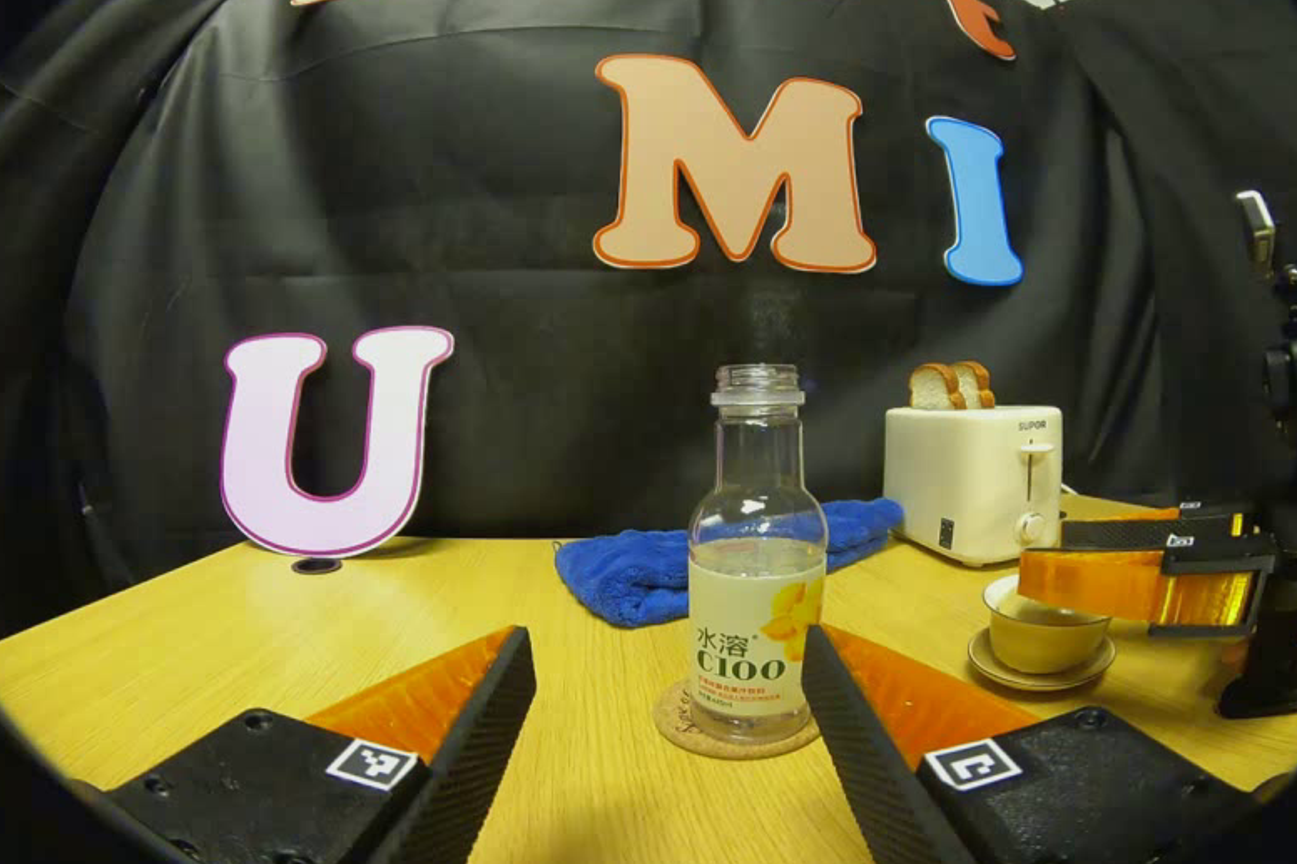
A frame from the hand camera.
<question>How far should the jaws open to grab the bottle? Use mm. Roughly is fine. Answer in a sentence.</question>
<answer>I'd estimate 55 millimeters.</answer>
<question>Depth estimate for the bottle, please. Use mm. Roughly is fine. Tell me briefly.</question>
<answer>Depth: 198 millimeters.</answer>
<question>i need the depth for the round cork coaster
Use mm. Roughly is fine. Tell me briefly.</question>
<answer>Roughly 234 millimeters from the viewpoint.</answer>
